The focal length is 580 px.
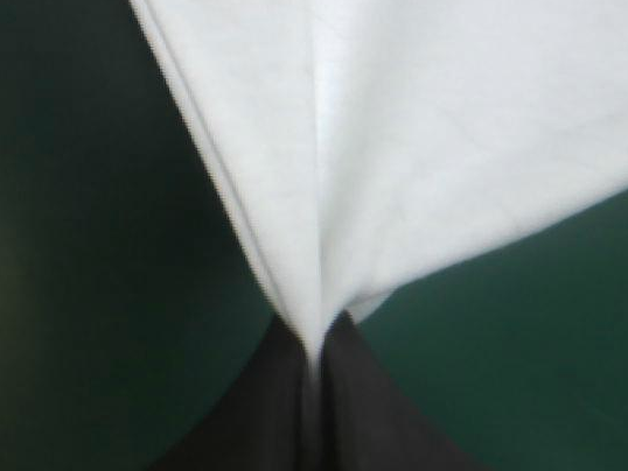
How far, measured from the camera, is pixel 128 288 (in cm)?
20.0

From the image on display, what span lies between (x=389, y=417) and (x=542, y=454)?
0.20 metres

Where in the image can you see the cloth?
(410,112)

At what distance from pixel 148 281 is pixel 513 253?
13.8 centimetres

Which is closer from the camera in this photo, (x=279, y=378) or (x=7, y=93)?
(x=279, y=378)

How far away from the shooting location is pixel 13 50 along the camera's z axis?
0.18 m

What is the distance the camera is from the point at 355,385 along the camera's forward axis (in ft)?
0.29

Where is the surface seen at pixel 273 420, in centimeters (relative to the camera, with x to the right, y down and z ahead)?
(-0.5, 2.4, 7.8)

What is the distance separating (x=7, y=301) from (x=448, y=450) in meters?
0.17

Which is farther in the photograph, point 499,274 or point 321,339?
point 499,274

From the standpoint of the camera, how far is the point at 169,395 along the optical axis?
209 millimetres

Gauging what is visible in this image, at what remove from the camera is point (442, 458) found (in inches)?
2.74

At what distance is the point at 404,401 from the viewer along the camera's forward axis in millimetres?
84

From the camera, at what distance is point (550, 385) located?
0.24m

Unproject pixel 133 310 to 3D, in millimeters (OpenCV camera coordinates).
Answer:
(-62, 26, 202)

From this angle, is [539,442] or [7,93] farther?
[539,442]

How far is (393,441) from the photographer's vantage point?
0.07 metres
